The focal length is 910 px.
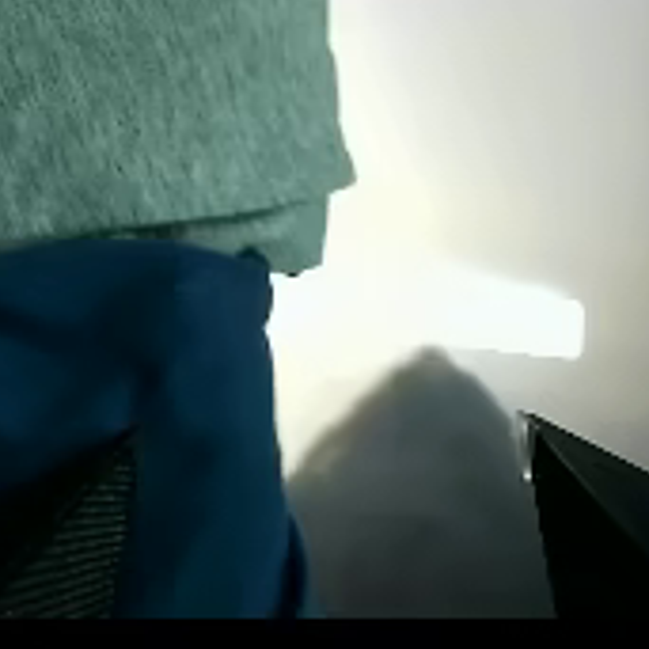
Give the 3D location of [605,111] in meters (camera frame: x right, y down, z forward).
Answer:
(0.105, -0.079, 0.339)

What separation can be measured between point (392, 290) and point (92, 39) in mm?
124

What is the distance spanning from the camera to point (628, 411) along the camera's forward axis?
33.6 cm

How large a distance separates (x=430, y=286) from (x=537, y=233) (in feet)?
0.154

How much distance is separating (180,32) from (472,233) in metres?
0.123

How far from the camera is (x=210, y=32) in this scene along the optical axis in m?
0.255

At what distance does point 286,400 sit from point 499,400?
3.06 inches

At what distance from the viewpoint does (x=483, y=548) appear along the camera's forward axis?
0.313 meters

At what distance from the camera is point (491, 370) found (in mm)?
318

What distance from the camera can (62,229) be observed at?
0.243m

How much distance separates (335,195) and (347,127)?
24 millimetres

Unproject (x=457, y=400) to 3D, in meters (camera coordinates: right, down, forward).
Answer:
(0.046, 0.026, 0.313)

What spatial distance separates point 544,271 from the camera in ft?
1.072

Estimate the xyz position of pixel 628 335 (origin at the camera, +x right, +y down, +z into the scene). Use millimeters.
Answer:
(113, 4, 338)

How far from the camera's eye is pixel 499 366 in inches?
12.55

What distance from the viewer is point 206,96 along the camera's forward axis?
0.255 metres

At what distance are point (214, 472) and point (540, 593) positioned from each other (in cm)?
13.6

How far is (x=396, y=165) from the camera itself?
30.9 centimetres
